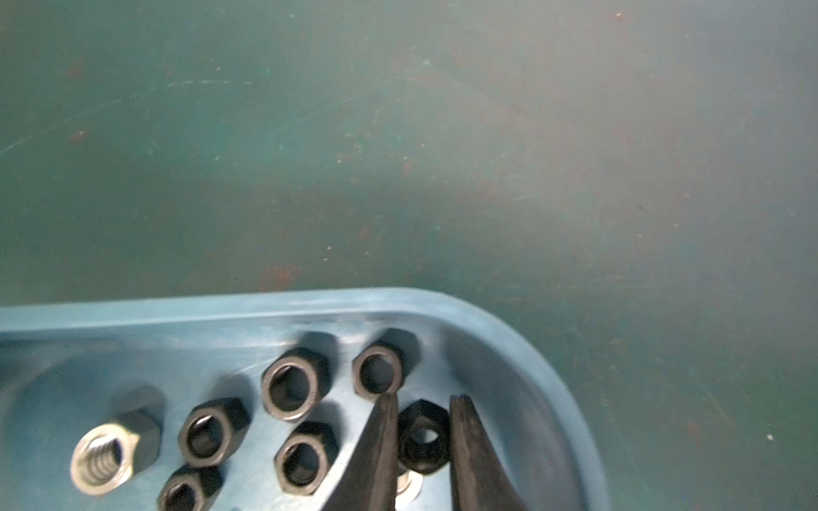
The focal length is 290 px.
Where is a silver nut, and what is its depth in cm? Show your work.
Position in the image: (117, 449)
Edges: (99, 425), (130, 479)
Span in the image = sqrt((130 - 99)**2 + (479 - 425)**2) = 62 px
True span ~ 2.4 cm
Depth = focal length * true span / span in the image = 290 * 2.4 / 62 = 11.2 cm
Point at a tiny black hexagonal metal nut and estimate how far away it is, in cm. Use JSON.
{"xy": [191, 488], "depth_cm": 11.9}
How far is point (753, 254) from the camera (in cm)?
14.4
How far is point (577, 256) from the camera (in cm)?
14.3
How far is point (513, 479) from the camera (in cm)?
12.5
